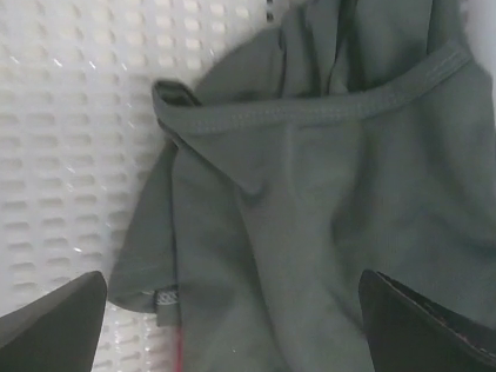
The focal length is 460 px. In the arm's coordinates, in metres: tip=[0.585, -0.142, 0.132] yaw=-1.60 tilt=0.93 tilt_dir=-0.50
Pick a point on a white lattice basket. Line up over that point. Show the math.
White lattice basket: pixel (7, 66)
Spot straight below the gripper: (135, 263)
Error right in the image ≈ -0.054 m
Error up in the image ≈ 0.089 m
Image right, in the arm's axes = (cos(yaw), sin(yaw)) = (cos(-1.60), sin(-1.60)) = (-0.029, -1.000)
Image up, in the arm's axes = (-sin(yaw), cos(yaw)) = (1.000, -0.029)
Move = error right * image right + error up * image up = -0.054 * (-0.029, -1.000) + 0.089 * (1.000, -0.029) = (0.091, 0.051) m
New position = tip + move = (0.585, -0.142) + (0.091, 0.051) = (0.676, -0.091) m
Length of the move = sqrt(0.091^2 + 0.051^2) = 0.104 m
Lined up before moving (within 0.02 m)? 0.104 >= 0.02, so no
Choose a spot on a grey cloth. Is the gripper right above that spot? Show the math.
Grey cloth: pixel (330, 154)
Spot straight below the gripper: (135, 263)
Error right in the image ≈ 0.079 m
Error up in the image ≈ 0.051 m
Image right, in the arm's axes = (cos(yaw), sin(yaw)) = (cos(-1.60), sin(-1.60)) = (-0.029, -1.000)
Image up, in the arm's axes = (-sin(yaw), cos(yaw)) = (1.000, -0.029)
Move = error right * image right + error up * image up = 0.079 * (-0.029, -1.000) + 0.051 * (1.000, -0.029) = (0.049, -0.080) m
New position = tip + move = (0.585, -0.142) + (0.049, -0.080) = (0.634, -0.222) m
Length of the move = sqrt(0.049^2 + (-0.080)^2) = 0.094 m
Lined up (within 0.02 m)? 0.094 >= 0.02, so no
